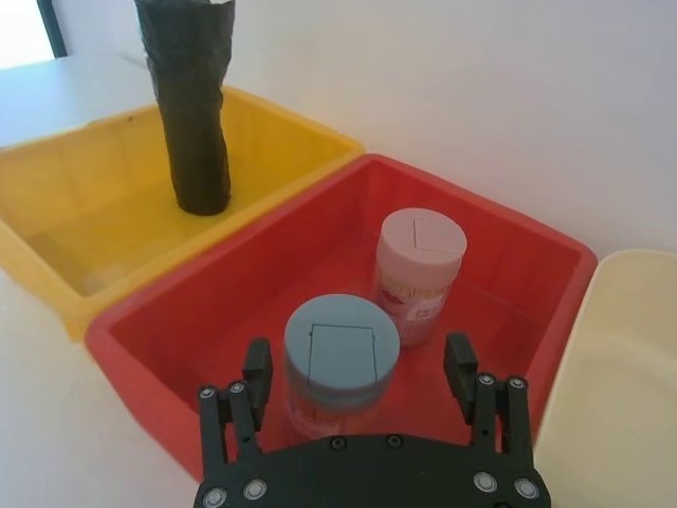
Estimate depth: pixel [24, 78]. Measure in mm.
552
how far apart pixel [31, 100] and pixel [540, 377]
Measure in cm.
62.1
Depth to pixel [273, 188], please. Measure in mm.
386
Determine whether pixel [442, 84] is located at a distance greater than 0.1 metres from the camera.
yes
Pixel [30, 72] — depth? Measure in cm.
56.9
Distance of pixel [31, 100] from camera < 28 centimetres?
no
